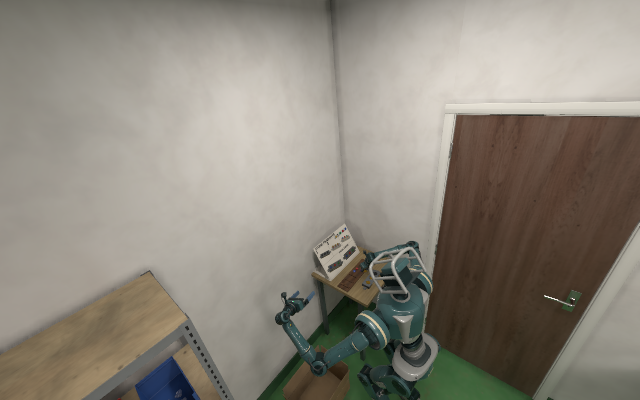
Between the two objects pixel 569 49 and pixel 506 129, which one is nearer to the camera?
pixel 569 49

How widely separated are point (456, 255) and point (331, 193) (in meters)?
1.01

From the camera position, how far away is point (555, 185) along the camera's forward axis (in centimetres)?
118.2

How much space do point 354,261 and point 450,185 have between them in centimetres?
100.2

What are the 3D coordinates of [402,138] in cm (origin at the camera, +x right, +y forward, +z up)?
(53.8, 157.3, 40.1)

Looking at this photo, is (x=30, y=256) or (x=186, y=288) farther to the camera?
(x=186, y=288)

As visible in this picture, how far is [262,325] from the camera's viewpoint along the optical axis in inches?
67.32

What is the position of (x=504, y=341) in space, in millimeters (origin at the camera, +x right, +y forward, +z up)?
(1318, 1722, -1011)

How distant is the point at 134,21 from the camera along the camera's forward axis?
84.0 centimetres

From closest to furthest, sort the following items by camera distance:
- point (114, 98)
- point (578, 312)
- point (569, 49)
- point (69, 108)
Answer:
point (69, 108)
point (114, 98)
point (569, 49)
point (578, 312)

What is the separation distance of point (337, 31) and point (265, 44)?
0.58 m

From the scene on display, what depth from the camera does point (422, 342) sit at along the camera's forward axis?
1.32 meters

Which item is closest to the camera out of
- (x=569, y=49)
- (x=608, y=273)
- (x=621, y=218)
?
(x=569, y=49)

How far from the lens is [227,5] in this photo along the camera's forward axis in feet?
3.47

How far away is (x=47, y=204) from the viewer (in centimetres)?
78.1

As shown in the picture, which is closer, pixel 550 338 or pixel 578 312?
pixel 578 312

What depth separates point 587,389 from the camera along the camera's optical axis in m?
1.49

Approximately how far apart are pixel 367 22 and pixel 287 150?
34.71 inches

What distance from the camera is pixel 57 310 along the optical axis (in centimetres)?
85.9

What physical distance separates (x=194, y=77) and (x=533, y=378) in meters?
2.79

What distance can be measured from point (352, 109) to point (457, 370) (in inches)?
88.67

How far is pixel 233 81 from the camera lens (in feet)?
3.79

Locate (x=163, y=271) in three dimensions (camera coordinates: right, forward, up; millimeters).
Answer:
(-719, 1107, -328)
